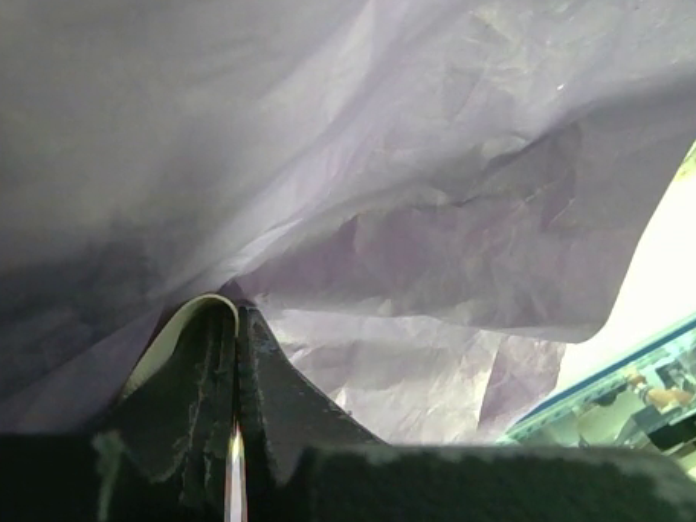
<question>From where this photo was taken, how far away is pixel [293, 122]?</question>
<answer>13.0cm</answer>
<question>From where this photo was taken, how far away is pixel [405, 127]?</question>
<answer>15.4cm</answer>
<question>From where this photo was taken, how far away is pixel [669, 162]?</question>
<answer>20.6cm</answer>
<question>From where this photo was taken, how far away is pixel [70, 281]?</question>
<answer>12.9cm</answer>
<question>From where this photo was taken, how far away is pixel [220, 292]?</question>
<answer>15.5cm</answer>
